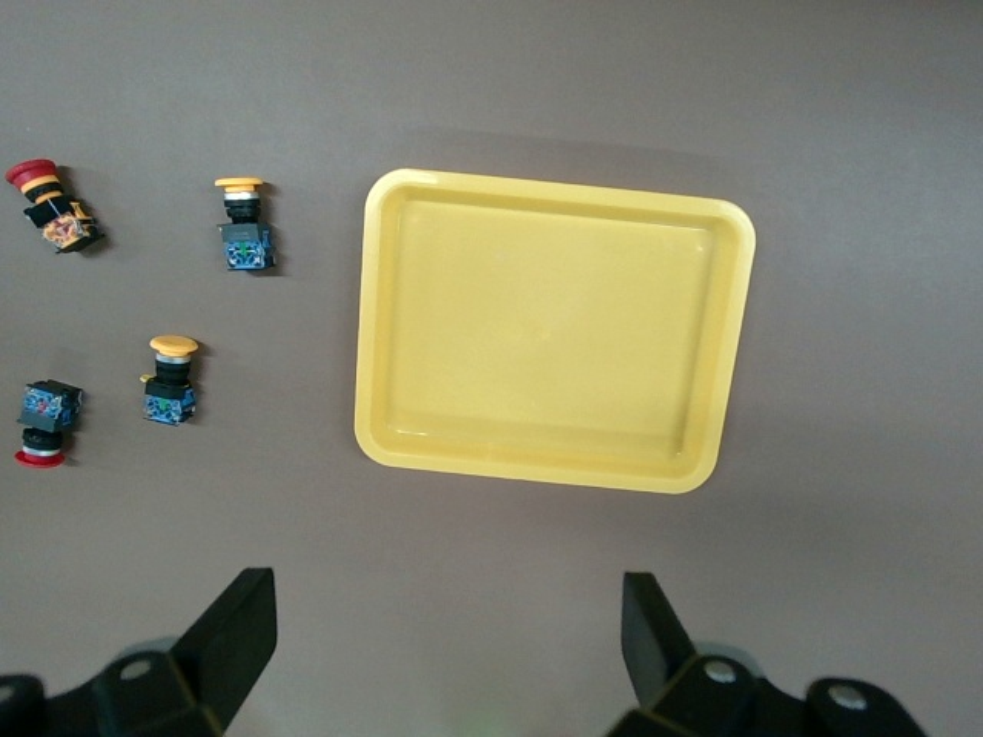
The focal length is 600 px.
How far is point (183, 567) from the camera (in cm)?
60.9
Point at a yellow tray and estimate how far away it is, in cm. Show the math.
Pixel: (550, 326)
Endpoints: (361, 313), (734, 350)
Span in pixels = sqrt((734 - 361)**2 + (350 - 313)**2) = 375 px
Actual span ~ 32.9 cm
Distance = focal length * actual span / span in pixels = 600 * 32.9 / 375 = 52.6 cm
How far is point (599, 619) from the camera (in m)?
0.61
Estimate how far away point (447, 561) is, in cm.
59.8
